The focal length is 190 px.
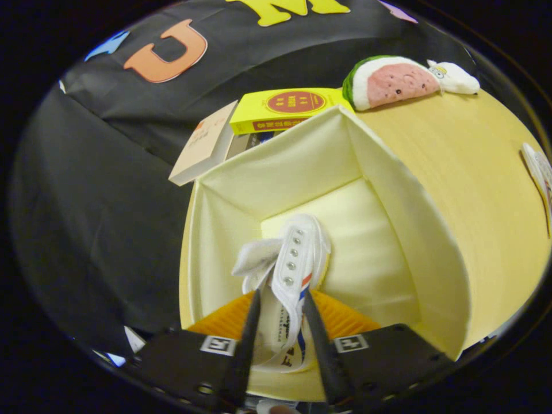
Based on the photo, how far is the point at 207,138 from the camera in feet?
1.30

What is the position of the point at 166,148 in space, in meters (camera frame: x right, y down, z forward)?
(-0.519, -0.315, 0.720)

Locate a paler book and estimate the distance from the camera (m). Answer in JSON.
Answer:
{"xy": [202, 146], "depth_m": 0.388}

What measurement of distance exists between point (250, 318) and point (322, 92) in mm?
518

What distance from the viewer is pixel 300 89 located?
395 millimetres

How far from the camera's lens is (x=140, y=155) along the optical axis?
650 millimetres

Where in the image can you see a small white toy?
(455,77)

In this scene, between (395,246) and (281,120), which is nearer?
(395,246)

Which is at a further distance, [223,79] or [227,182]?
[223,79]

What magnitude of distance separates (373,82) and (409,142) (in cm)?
17.8

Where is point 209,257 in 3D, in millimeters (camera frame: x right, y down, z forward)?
(-68, 58, 174)

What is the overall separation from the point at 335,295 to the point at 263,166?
0.21 m

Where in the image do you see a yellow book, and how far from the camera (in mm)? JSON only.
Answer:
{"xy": [286, 109], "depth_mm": 346}

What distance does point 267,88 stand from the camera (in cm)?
53.2

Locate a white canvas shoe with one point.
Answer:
[296, 259]

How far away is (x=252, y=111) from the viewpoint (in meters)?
0.36

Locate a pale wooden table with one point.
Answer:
(487, 190)

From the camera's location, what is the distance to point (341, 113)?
0.480 ft

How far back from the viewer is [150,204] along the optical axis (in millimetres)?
713

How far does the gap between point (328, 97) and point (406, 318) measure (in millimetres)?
516

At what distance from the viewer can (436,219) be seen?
0.08 meters

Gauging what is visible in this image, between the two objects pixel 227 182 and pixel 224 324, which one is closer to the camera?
pixel 224 324

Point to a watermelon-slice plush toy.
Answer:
(392,80)
